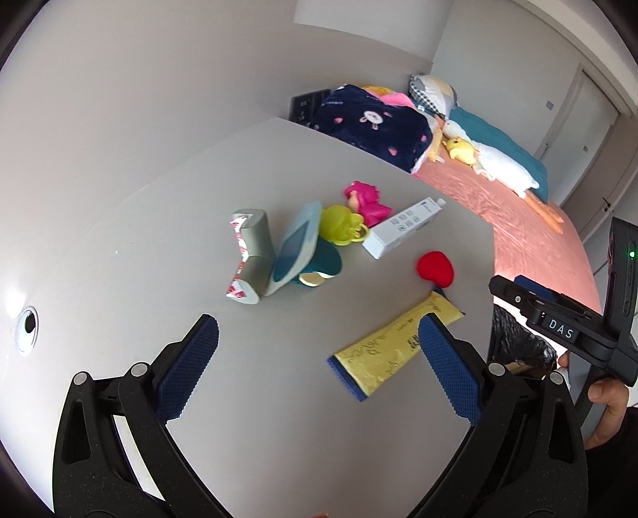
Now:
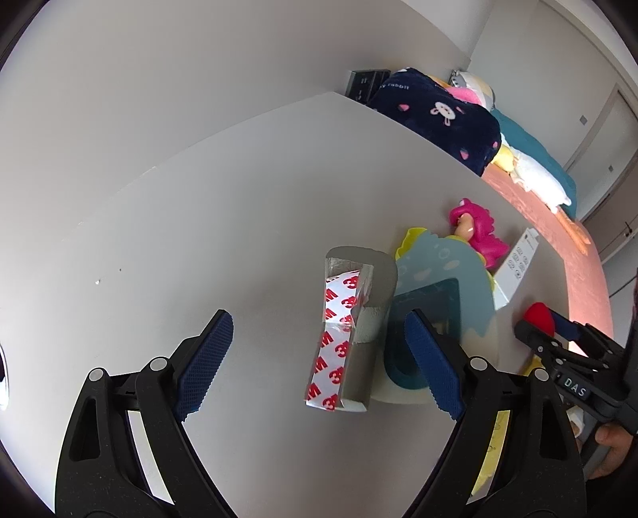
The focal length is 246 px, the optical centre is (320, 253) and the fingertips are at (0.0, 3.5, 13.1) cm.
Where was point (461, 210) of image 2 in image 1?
[350, 188]
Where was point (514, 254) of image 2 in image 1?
[401, 215]
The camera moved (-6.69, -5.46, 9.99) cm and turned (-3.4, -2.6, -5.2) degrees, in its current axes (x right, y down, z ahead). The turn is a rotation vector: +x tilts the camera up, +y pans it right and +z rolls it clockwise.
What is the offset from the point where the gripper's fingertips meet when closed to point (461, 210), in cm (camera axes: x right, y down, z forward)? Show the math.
Match in image 1: (350, 188)
Lens distortion: too large to triangulate
Depth by eye ≈ 19.0 cm
Right of the camera ≈ 12.5 cm
Down from the camera ≈ -3.9 cm
From the fingertips = (right, down, depth) - fingertips = (12.5, -3.9, 19.0) - (0.0, 3.5, 13.1) = (12.5, -7.4, 5.9) cm
Between the fingers? no
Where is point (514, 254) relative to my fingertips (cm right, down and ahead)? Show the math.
Match in image 1: (401, 215)
Lens distortion: too large to triangulate
Depth by eye ≈ 17.9 cm
Right of the camera ≈ 18.3 cm
Down from the camera ≈ 0.1 cm
From the fingertips = (right, down, depth) - fingertips = (18.3, 0.1, 17.9) - (0.0, 3.5, 13.1) = (18.3, -3.4, 4.8) cm
Between the fingers? no
